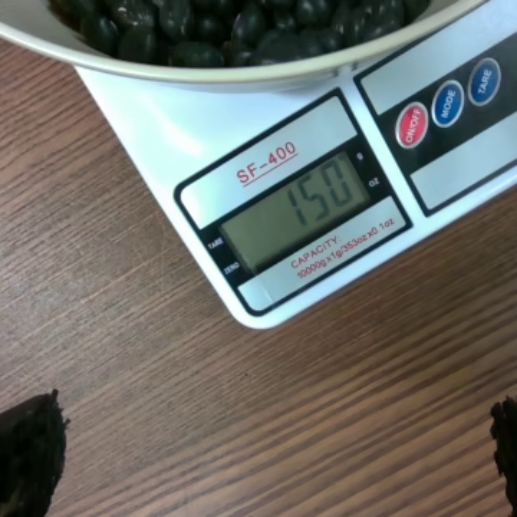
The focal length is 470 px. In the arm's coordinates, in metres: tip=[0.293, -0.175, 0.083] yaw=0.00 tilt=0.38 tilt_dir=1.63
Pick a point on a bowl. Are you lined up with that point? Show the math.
Bowl: at (52, 40)
Where the gripper would land: (294, 325)
Error right in the picture ≈ -0.041 m
Error up in the picture ≈ 0.071 m
Picture right, in the arm's axes = (cos(yaw), sin(yaw)) = (cos(0.00), sin(0.00)) = (1.000, 0.000)
Picture up, in the arm's axes = (-sin(yaw), cos(yaw)) = (0.000, 1.000)
Move = error right * picture right + error up * picture up = -0.041 * (1.000, 0.000) + 0.071 * (0.000, 1.000) = (-0.041, 0.071) m
New position = tip + move = (0.293, -0.175) + (-0.041, 0.071) = (0.252, -0.104) m
Length of the move = sqrt((-0.041)^2 + 0.071^2) = 0.082 m
Lined up (within 0.02 m)? 0.082 >= 0.02, so no
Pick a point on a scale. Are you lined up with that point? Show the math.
Scale: at (308, 178)
Where the gripper would land: (294, 325)
Error right in the picture ≈ 0.004 m
Error up in the picture ≈ 0.056 m
Picture right, in the arm's axes = (cos(yaw), sin(yaw)) = (cos(0.00), sin(0.00)) = (1.000, 0.000)
Picture up, in the arm's axes = (-sin(yaw), cos(yaw)) = (0.000, 1.000)
Move = error right * picture right + error up * picture up = 0.004 * (1.000, 0.000) + 0.056 * (0.000, 1.000) = (0.004, 0.056) m
New position = tip + move = (0.293, -0.175) + (0.004, 0.056) = (0.297, -0.119) m
Length of the move = sqrt(0.004^2 + 0.056^2) = 0.056 m
Lined up (within 0.02 m)? 0.056 >= 0.02, so no
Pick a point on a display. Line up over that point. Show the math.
Display: at (285, 220)
Where the gripper would land: (294, 325)
Error right in the picture ≈ -0.003 m
Error up in the picture ≈ 0.042 m
Picture right, in the arm's axes = (cos(yaw), sin(yaw)) = (cos(0.00), sin(0.00)) = (1.000, 0.000)
Picture up, in the arm's axes = (-sin(yaw), cos(yaw)) = (0.000, 1.000)
Move = error right * picture right + error up * picture up = -0.003 * (1.000, 0.000) + 0.042 * (0.000, 1.000) = (-0.003, 0.042) m
New position = tip + move = (0.293, -0.175) + (-0.003, 0.042) = (0.290, -0.133) m
Length of the move = sqrt((-0.003)^2 + 0.042^2) = 0.042 m
Already lined up (within 0.02 m)? 0.042 >= 0.02, so no
